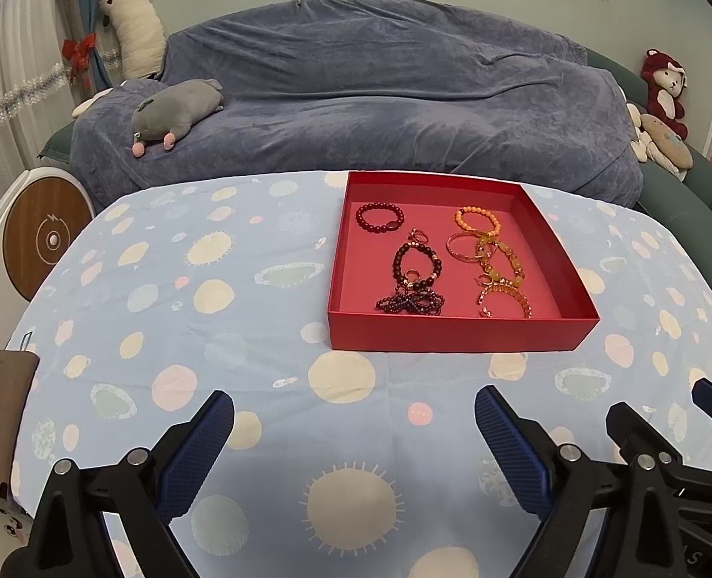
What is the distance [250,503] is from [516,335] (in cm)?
24.2

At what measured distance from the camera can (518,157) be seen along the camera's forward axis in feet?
2.665

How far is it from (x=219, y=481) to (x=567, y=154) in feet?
3.913

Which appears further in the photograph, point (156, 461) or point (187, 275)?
point (187, 275)

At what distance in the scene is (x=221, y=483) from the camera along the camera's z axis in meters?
0.176

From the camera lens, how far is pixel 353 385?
23.5 centimetres

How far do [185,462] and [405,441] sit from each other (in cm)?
16.9

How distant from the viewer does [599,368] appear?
0.230 meters

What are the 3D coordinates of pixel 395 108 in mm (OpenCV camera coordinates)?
(132, -595, 892)

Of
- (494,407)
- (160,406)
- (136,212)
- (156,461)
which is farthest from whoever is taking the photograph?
(136,212)

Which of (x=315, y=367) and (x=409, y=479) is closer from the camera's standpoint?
(x=409, y=479)

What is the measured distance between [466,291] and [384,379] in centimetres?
13.0

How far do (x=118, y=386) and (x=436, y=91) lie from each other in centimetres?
130.2

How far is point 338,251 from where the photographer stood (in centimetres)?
27.6

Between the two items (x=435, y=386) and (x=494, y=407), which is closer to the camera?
(x=494, y=407)

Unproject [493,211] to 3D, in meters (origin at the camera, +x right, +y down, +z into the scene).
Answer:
(0.195, -0.112, 0.401)

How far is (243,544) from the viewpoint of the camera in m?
0.146

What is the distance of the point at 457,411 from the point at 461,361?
0.046 m

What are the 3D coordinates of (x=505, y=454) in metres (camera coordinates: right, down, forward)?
(0.049, 0.054, 0.082)

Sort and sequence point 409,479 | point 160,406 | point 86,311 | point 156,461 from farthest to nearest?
1. point 86,311
2. point 160,406
3. point 409,479
4. point 156,461

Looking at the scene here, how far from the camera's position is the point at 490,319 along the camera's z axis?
8.48 inches

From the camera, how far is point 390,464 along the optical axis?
191 mm

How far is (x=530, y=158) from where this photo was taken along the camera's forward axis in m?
0.807
